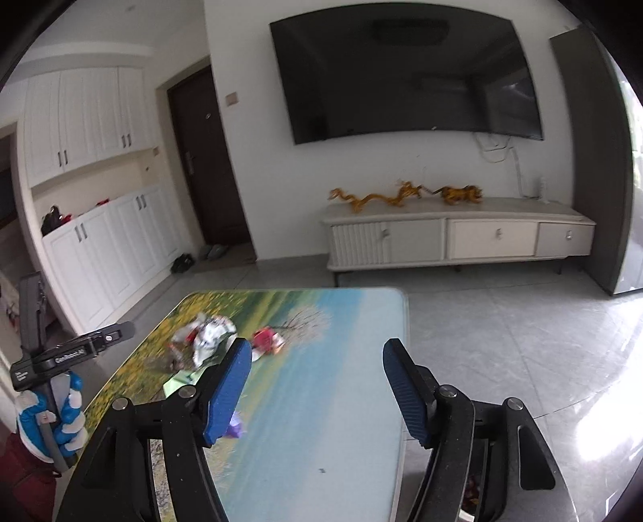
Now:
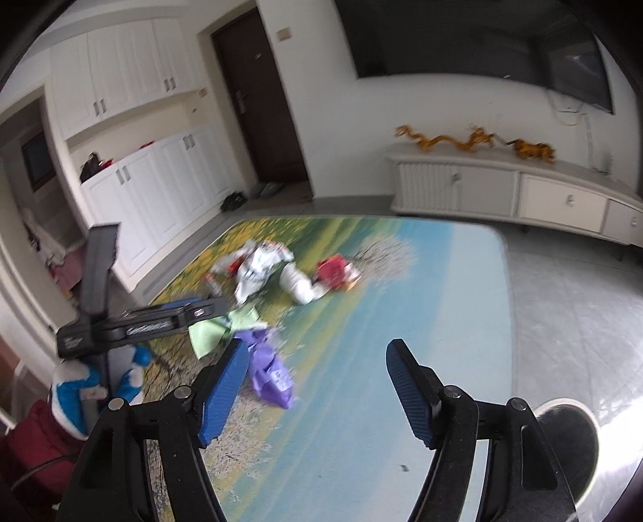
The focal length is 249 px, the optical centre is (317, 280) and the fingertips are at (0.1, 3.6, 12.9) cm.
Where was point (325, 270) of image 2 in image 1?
[259, 339]
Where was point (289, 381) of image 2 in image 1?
[238, 419]
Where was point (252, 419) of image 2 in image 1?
[215, 447]
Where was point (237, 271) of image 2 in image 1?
[193, 341]
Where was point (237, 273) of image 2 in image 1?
[193, 343]
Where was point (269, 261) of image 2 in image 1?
[217, 333]
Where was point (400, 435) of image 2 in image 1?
[317, 447]
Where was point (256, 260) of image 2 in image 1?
[207, 333]
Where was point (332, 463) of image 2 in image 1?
[273, 471]
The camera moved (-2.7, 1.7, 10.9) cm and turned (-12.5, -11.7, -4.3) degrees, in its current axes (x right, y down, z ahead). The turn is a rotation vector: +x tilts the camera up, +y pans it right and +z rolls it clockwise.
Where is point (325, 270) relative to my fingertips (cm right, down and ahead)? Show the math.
In image 1: (259, 339)
Lens distortion: too large to triangulate
Depth by eye ≈ 31.1 cm
Right of the camera = (x - centre x) * depth / focal length = (325 - 317) * 31.1 / 249 = 1.0 cm
Down from the camera = (y - centre y) * depth / focal length = (270 - 280) * 31.1 / 249 = -1.2 cm
Offset = (right, down, depth) - fingertips = (1.0, -1.2, 31.1) - (0.1, 3.6, 12.9) = (0.9, -4.8, 18.2) cm
Between the fingers? no
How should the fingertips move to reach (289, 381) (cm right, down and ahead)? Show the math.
In image 1: (238, 419)
Lens distortion: too large to triangulate
Depth by eye ≈ 21.6 cm
Right of the camera ≈ -2.6 cm
Down from the camera ≈ 9.4 cm
Offset = (right, down, depth) - fingertips = (-2.6, 9.4, 21.6) - (0.1, 3.6, 12.9) = (-2.7, 5.8, 8.7) cm
Between the fingers? no
